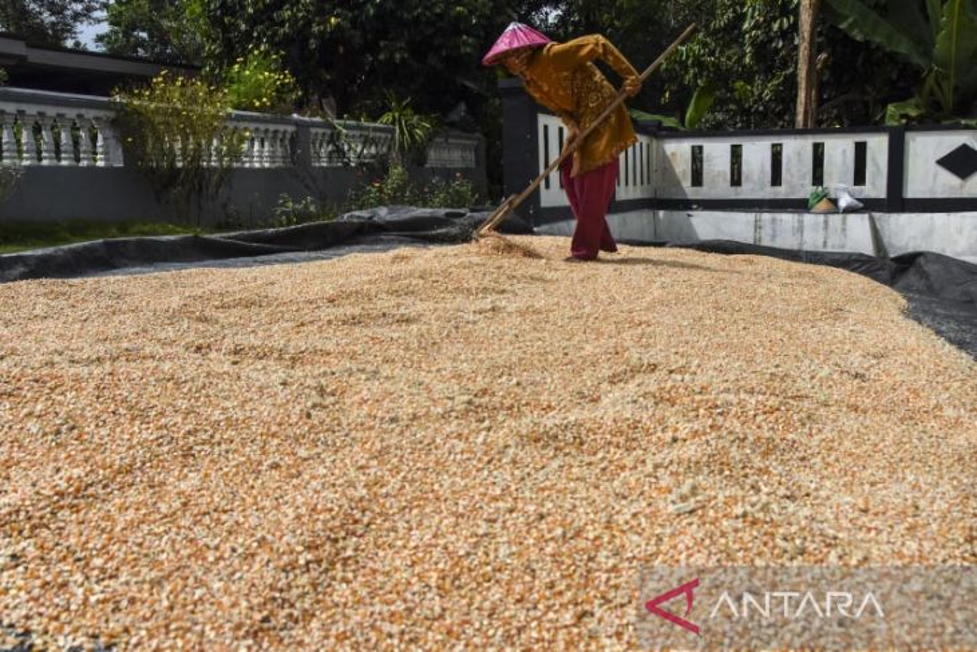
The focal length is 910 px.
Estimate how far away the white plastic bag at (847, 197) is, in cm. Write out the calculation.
Edges: (835, 187), (857, 211)
Actual size ≈ 28.9 cm
Size in the image = sqrt((857 - 835)^2 + (211 - 187)^2) = 33 px
Distance from the camera = focal length * actual size / size in the image = 910 * 28.9 / 33 = 796.9 cm
